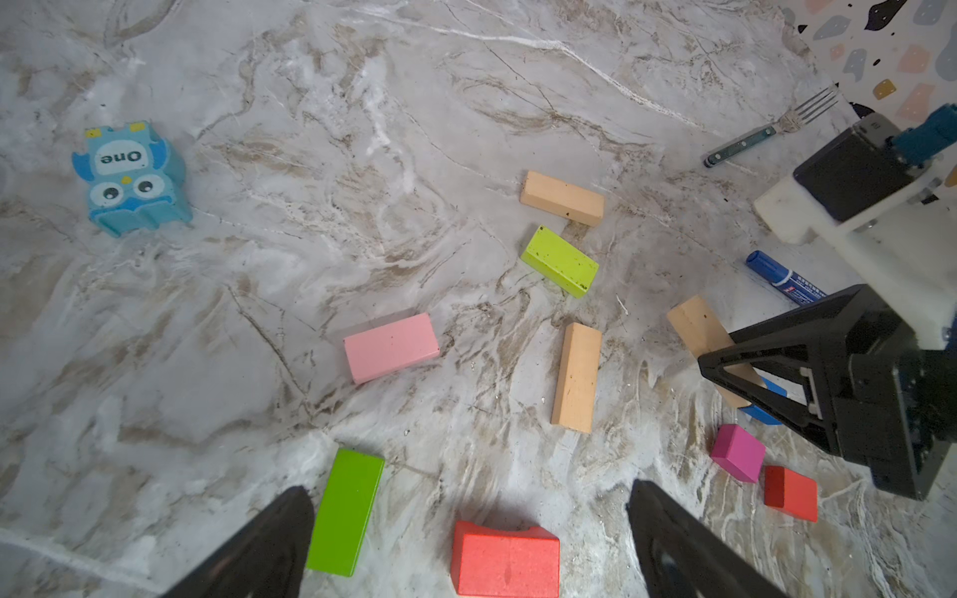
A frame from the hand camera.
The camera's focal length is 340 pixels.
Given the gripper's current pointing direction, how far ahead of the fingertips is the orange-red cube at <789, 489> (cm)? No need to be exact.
11 cm.
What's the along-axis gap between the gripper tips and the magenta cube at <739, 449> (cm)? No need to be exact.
13 cm.
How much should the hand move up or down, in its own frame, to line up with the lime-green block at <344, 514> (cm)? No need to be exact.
10 cm down.
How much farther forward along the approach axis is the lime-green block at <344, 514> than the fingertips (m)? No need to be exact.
0.07 m.
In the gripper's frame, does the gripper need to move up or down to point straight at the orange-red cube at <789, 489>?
Down.
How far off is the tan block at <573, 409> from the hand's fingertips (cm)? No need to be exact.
17 cm.
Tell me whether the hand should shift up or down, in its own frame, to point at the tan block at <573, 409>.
Down.
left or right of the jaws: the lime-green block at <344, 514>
Left.
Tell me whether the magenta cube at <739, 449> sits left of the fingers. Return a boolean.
False
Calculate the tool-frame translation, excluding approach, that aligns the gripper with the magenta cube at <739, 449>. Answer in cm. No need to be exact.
21 cm right, 12 cm down.
